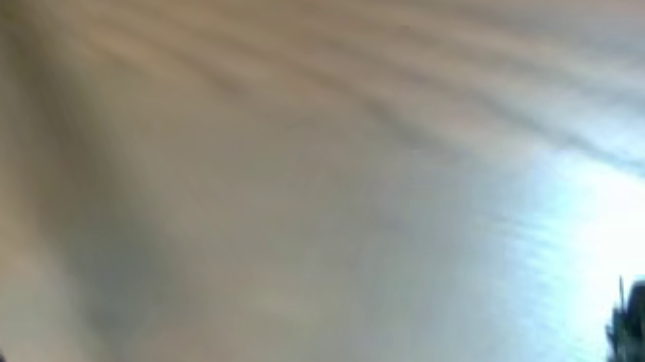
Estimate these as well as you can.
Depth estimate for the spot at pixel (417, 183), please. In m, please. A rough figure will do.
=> 0.22 metres
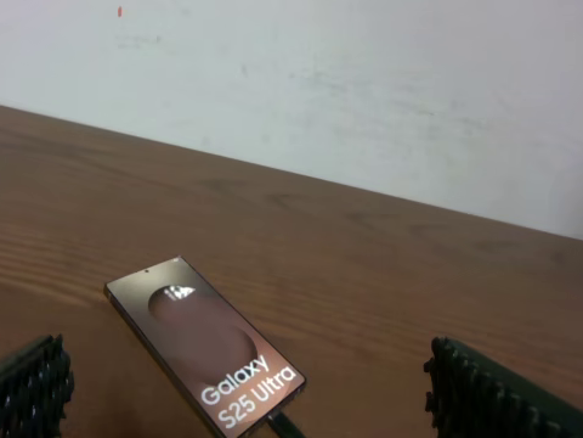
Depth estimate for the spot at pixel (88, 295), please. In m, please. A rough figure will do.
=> 0.30 metres
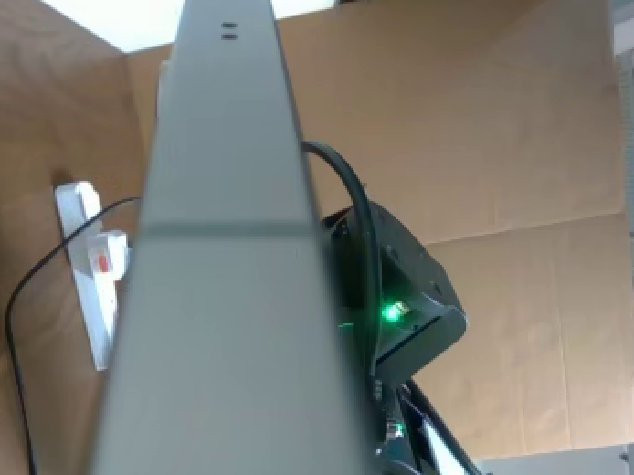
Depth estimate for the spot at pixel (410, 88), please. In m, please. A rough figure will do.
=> 1.02 metres
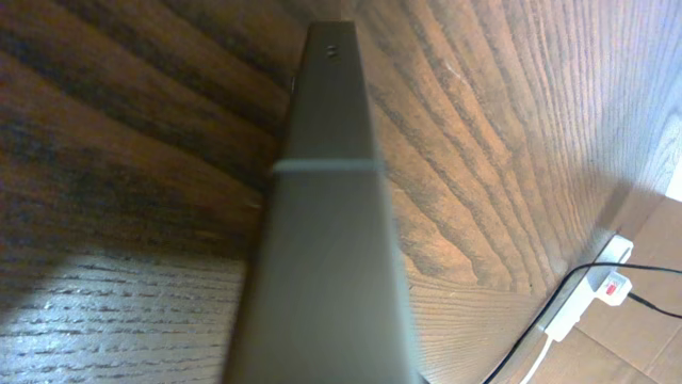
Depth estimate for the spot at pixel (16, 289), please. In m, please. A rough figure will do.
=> 0.06 metres
